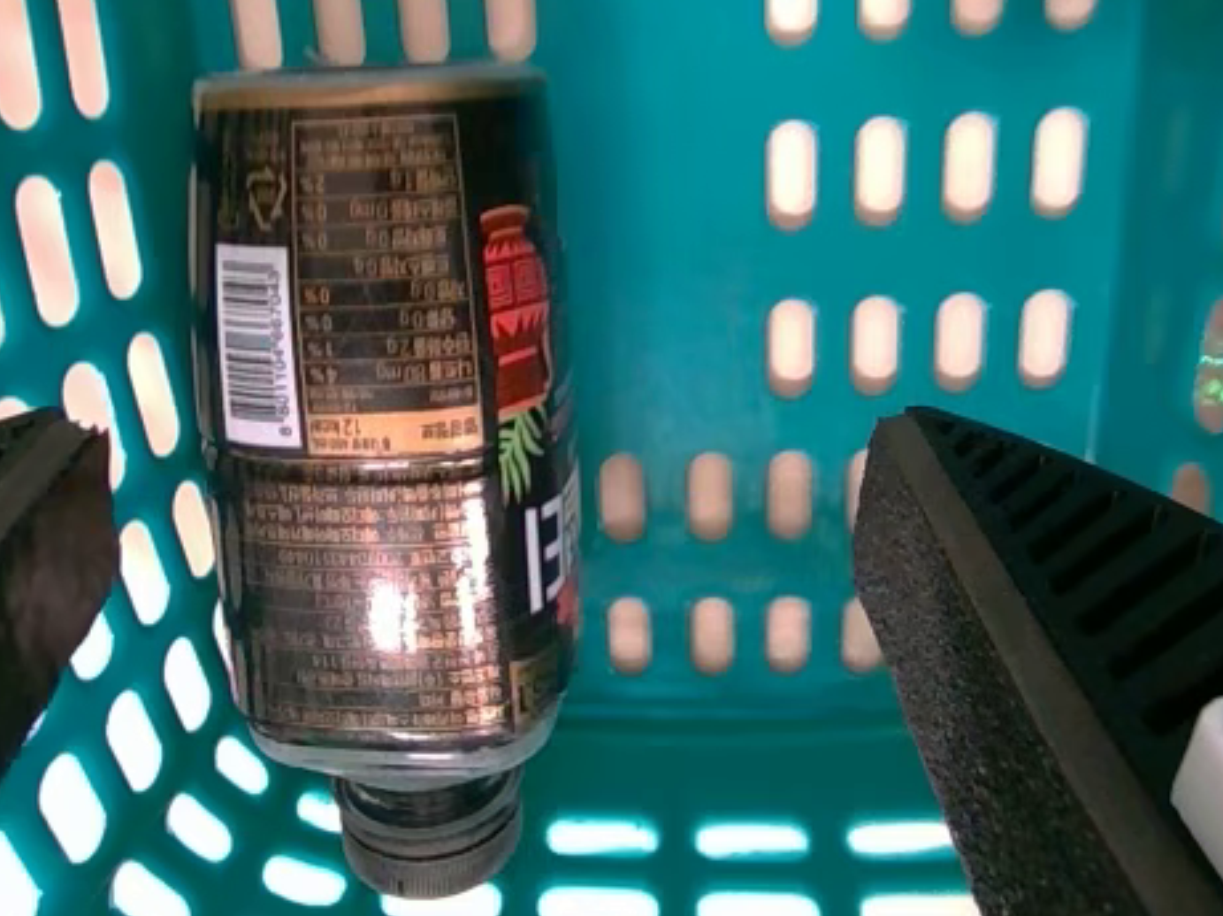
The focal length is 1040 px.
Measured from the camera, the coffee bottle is 7 inches away.
